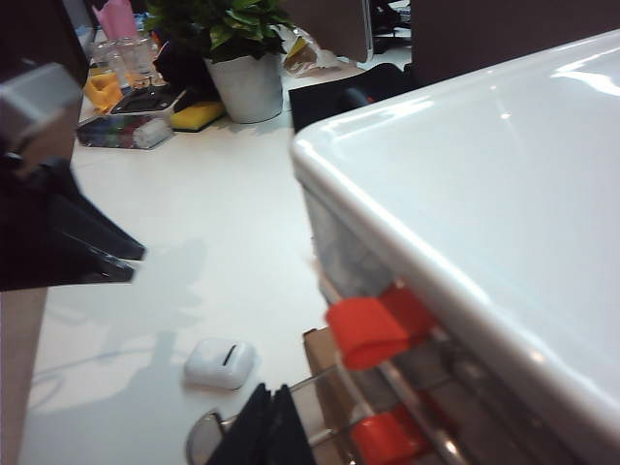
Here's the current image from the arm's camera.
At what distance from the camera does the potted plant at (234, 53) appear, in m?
0.830 metres.
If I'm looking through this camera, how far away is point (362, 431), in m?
0.128 metres.
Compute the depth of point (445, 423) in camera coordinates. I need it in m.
0.108 metres.
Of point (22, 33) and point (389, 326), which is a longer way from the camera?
Point (22, 33).
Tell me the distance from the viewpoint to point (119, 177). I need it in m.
0.800 metres.
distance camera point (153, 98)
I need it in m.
1.058 metres.
